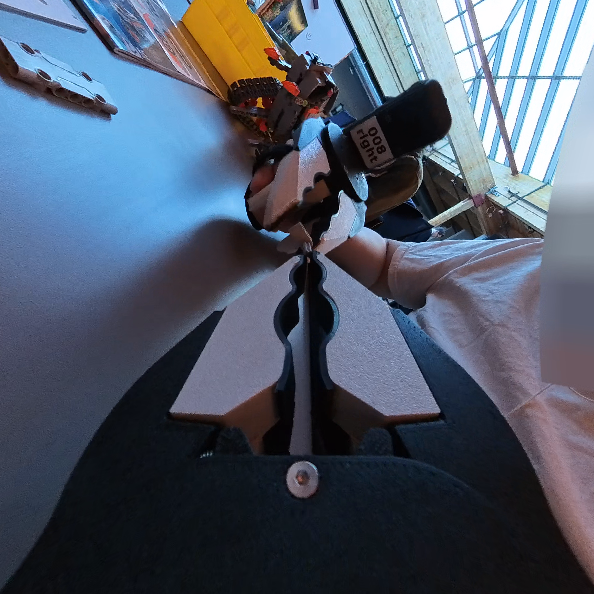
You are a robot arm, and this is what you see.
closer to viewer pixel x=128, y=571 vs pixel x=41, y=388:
pixel x=128, y=571
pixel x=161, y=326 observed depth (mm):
153
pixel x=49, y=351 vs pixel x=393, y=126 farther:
pixel x=393, y=126
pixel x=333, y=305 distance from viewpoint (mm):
97
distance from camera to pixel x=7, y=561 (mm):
82
